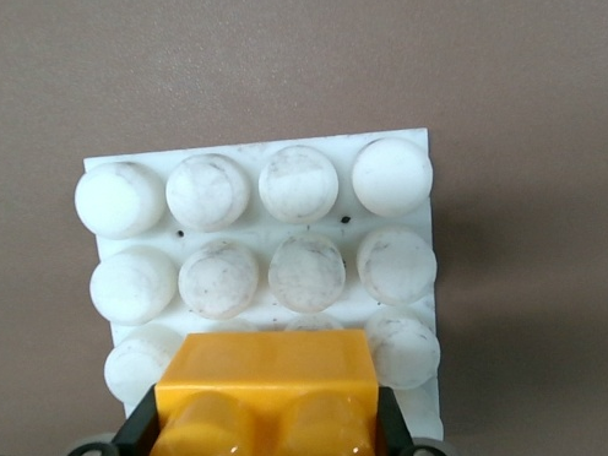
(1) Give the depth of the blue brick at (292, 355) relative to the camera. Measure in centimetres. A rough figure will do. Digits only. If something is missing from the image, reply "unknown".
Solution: unknown
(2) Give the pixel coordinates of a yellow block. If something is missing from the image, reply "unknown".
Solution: (264, 413)
